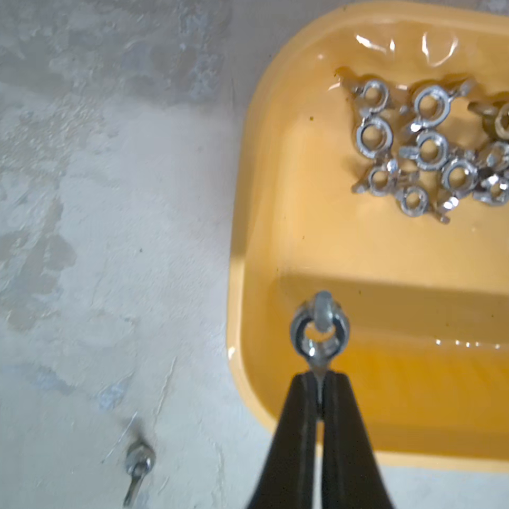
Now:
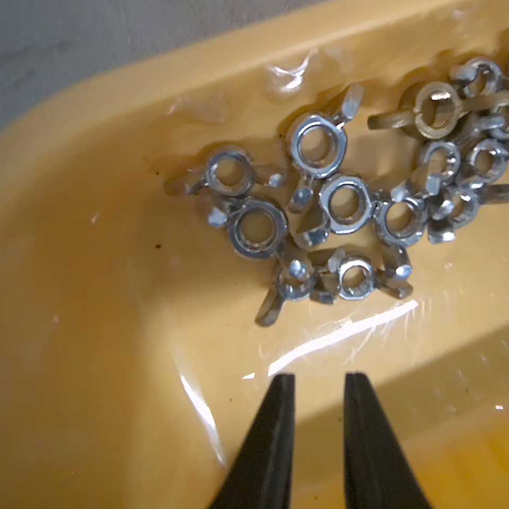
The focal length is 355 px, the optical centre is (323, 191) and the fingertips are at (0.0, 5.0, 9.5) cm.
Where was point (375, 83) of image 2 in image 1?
[480, 87]
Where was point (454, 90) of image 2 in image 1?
out of view
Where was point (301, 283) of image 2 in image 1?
[384, 184]
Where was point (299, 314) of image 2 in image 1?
[371, 206]
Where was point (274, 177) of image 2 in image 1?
[397, 111]
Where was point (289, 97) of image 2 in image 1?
[429, 68]
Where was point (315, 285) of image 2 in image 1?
[392, 191]
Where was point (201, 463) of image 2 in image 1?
[271, 263]
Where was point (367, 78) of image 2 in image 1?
[478, 80]
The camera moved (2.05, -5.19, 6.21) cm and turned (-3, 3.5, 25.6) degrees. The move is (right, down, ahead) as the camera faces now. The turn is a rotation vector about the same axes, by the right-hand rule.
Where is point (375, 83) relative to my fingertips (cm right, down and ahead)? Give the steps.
Same point in image 1: (480, 87)
Lens distortion: small
Corrected for the turn = (480, 87) rotated by (3, -3.5, -25.6) degrees = (395, 16)
Shift in y = 16 - 83 = -67 px
Pixels from centre = 16 - 191 = -175 px
Depth = (focal length * move down - pixels from centre * move ahead) / shift = (355 * (-5.19) - (-175) * 6.21) / (-67) = (-1842.45 - (-1086.75)) / (-67) = -755.7 / (-67) = 11.3 cm
Right of the camera ~ 1.6 cm
Down from the camera ~ -3.2 cm
Offset = (right, down, depth) - fingertips = (1.6, -3.2, 11.3) - (0.0, 5.0, 9.5) = (1.6, -8.2, 1.8) cm
If I closed now, would that point be between the fingertips? no
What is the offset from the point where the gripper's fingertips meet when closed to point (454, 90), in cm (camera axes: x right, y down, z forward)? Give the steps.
Same point in image 1: out of view, so can't triangulate
Depth ~ 12.0 cm
Right of the camera ~ 4.5 cm
Down from the camera ~ -3.2 cm
Offset = (right, down, depth) - fingertips = (4.5, -3.2, 12.0) - (0.0, 5.0, 9.5) = (4.5, -8.2, 2.5) cm
If I closed now, would that point be between the fingertips? no
